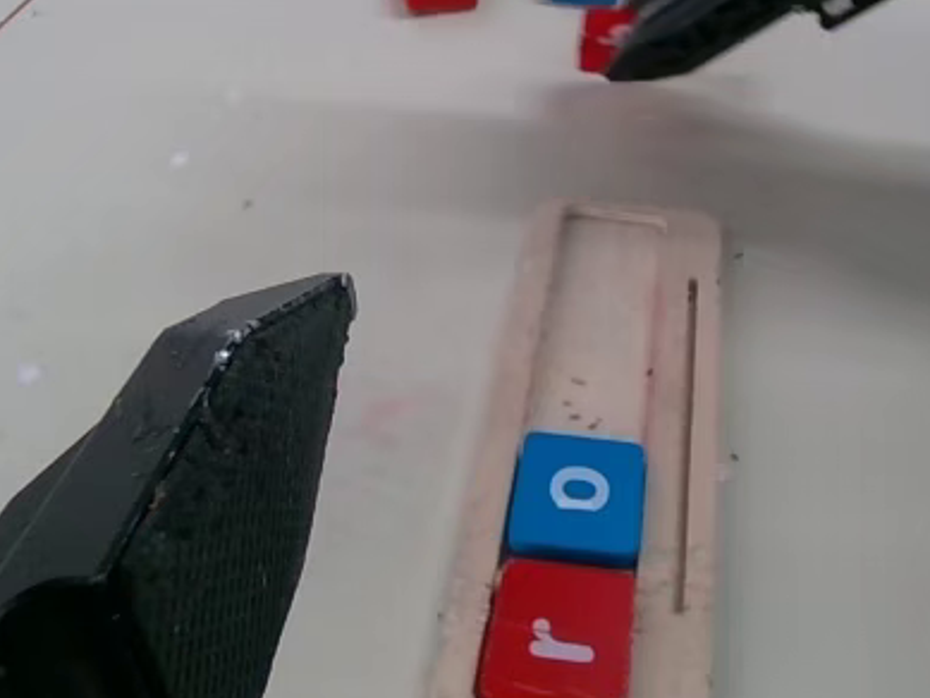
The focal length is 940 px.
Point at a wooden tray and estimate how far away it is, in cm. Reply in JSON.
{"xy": [615, 288], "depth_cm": 27.7}
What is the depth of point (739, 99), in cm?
35.6
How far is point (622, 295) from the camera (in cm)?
27.5
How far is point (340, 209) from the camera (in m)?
0.289
